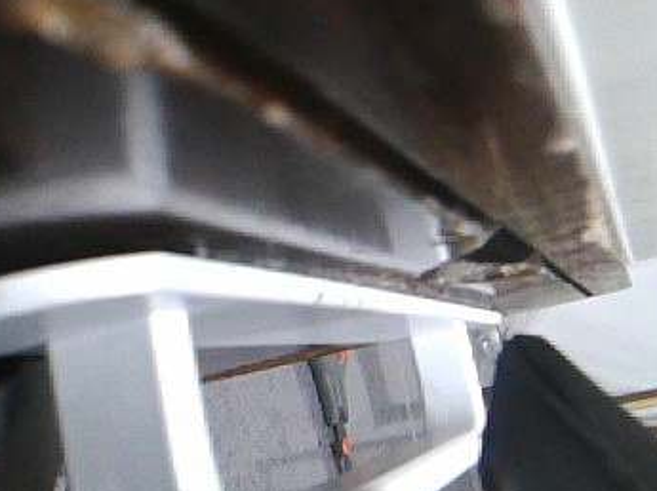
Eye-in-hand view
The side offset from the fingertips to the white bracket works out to 0.6 inches to the left.
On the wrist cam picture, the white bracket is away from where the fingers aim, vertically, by 0.9 inches up.
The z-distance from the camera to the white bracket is 3.6 inches.
